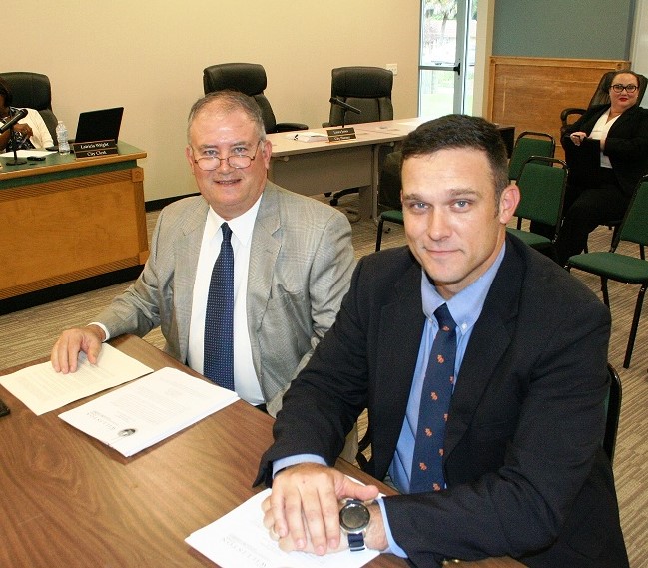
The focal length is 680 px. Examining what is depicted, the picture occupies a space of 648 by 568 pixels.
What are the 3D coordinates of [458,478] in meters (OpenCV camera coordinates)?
(0.26, 0.37, 1.31)

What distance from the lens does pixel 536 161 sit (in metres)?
4.10

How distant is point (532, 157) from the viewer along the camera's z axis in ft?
13.2

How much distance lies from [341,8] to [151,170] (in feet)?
8.92

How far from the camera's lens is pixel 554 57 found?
7.84m

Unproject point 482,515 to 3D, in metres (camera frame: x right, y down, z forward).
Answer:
(0.25, 0.37, 1.08)

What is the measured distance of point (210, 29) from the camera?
20.5 feet

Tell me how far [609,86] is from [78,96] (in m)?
4.16

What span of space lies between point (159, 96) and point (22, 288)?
2.65 meters

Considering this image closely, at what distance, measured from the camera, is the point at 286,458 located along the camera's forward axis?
124 cm

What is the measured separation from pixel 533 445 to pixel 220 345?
101 centimetres

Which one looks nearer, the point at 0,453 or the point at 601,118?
the point at 0,453

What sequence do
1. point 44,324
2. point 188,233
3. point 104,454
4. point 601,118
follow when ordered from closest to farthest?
point 104,454, point 188,233, point 44,324, point 601,118

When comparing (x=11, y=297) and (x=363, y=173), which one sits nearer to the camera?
(x=11, y=297)

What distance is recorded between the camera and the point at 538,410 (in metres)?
1.16

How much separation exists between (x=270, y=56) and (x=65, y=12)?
202 centimetres

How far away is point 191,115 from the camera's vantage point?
194 centimetres

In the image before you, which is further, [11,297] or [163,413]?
[11,297]

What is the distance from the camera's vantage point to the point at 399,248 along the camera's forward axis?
153 centimetres

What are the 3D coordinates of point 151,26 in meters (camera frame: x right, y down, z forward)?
(-1.48, -2.21, 5.87)

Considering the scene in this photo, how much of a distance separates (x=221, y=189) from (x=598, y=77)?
6.77 m

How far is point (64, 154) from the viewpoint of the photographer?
14.2ft

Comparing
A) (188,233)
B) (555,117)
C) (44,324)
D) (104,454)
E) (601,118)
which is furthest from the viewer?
(555,117)
